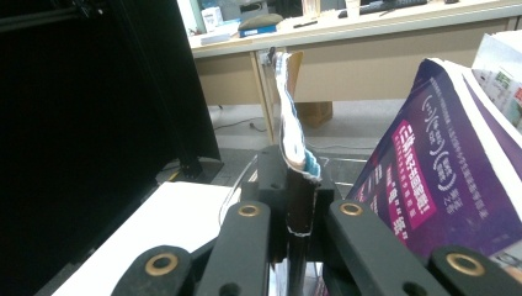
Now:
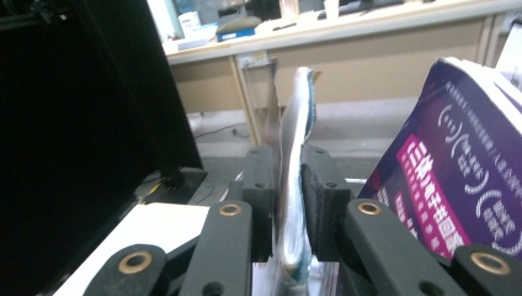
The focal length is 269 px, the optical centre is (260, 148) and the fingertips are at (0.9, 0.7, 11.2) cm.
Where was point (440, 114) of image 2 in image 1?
[424, 101]
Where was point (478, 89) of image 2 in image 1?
[449, 81]
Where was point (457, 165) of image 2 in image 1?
[428, 138]
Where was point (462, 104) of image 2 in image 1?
[438, 93]
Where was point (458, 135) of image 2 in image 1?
[432, 116]
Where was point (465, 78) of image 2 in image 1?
[442, 73]
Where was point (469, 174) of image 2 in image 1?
[434, 143]
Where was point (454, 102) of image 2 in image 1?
[434, 92]
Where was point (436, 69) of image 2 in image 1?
[423, 67]
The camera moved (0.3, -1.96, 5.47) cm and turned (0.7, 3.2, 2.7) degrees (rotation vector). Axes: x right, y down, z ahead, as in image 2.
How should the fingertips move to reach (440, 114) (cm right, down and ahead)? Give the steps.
Match in image 1: (424, 101)
Lens distortion: small
Without the rotation = (424, 101) rotated by (-0.7, -3.2, -2.7) degrees = (402, 99)
Parallax in x = 402 − 440 = -38 px
Pixels from centre = 402 − 260 = 142 px
Depth = (focal length × move right − pixels from centre × move ahead) / parallax = (269 × 0.3 − 142 × 5.47) / (-38) = (80.7 − 776.74) / (-38) = -696.04 / (-38) = 18.3 cm
Right of the camera = (x − centre x) × depth / focal length = (440 − 260) × 18.3 / 269 = 12.2 cm
Down from the camera = (y − centre y) × depth / focal length = (114 − 148) × 18.3 / 269 = -2.3 cm
From the fingertips = (right, down, depth) − fingertips = (12.2, -2.3, 18.3) − (0.9, 0.7, 11.2) = (11.3, -3.0, 7.1) cm
Between the fingers? no
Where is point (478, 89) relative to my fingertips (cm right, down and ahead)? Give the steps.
Match in image 1: (449, 81)
Lens distortion: small
Without the rotation = (449, 81) rotated by (-0.7, -3.2, -2.7) degrees = (424, 79)
Parallax in x = 424 − 478 = -54 px
Pixels from centre = 424 − 260 = 164 px
Depth = (focal length × move right − pixels from centre × move ahead) / parallax = (269 × 0.3 − 164 × 5.47) / (-54) = (80.7 − 897.08) / (-54) = -816.38 / (-54) = 15.1 cm
Right of the camera ≈ 12.4 cm
Down from the camera ≈ -3.4 cm
From the fingertips = (right, down, depth) − fingertips = (12.4, -3.4, 15.1) − (0.9, 0.7, 11.2) = (11.5, -4.1, 3.9) cm
Between the fingers? no
